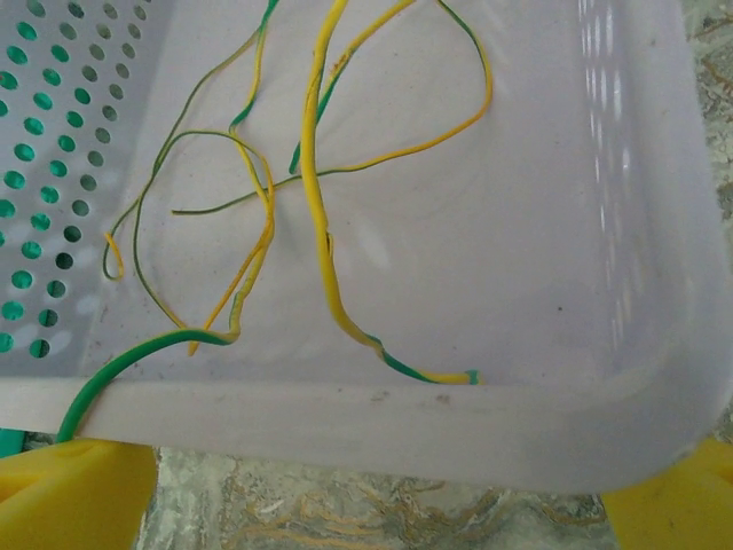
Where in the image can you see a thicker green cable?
(116, 371)

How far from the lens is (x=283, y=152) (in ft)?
0.67

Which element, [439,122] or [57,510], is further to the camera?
[439,122]

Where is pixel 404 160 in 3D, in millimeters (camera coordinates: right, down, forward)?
(14, -45, 175)

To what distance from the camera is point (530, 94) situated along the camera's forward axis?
16.0 cm

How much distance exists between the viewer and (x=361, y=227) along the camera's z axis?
17.4 centimetres

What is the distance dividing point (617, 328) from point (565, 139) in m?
0.07

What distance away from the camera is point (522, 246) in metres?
0.14

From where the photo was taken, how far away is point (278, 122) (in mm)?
213

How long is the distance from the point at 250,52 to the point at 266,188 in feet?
0.30

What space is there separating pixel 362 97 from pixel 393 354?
113 mm

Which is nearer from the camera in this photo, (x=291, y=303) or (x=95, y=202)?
(x=291, y=303)

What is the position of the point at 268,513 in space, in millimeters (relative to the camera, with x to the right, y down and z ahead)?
(-35, 84, 157)

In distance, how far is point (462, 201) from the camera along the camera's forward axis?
159mm

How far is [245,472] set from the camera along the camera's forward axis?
165 mm

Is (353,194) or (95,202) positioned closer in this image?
(353,194)

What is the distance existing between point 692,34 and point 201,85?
0.23 metres

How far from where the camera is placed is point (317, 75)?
20.6 centimetres
